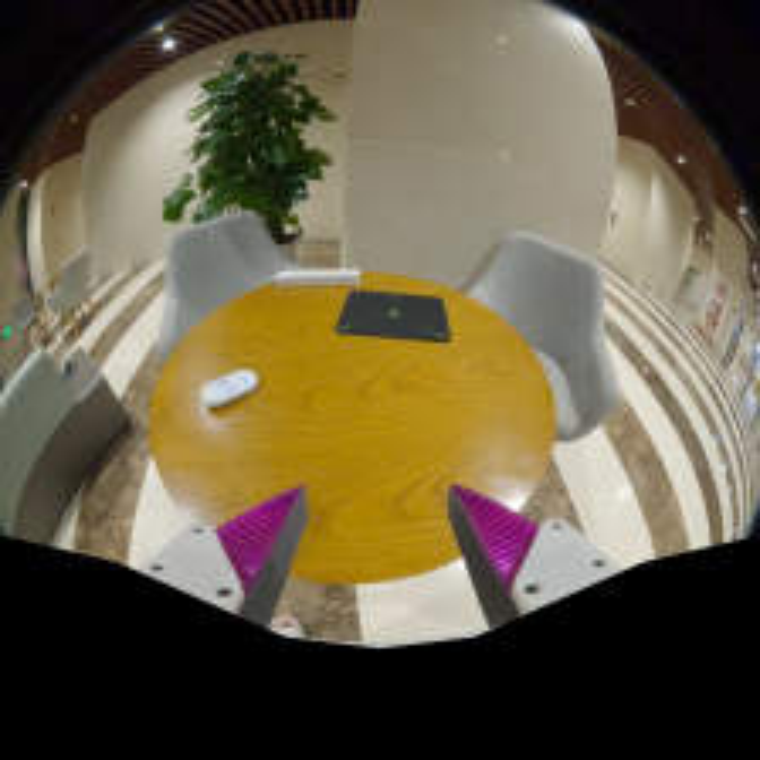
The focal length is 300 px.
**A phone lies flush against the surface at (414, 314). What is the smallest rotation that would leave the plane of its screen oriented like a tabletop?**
1°

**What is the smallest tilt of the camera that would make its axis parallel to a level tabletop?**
43°

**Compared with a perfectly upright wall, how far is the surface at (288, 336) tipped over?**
90°

